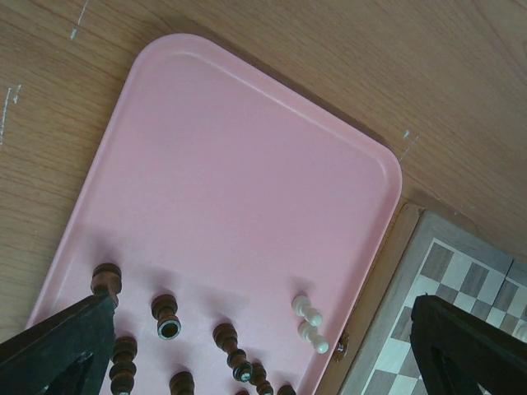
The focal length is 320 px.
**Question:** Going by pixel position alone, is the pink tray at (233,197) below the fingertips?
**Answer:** No

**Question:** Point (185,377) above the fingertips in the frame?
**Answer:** No

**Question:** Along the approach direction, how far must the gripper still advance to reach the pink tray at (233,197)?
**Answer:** About 5.2 inches

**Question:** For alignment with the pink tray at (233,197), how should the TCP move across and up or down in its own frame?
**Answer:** 0.8 inches left, 0.9 inches down

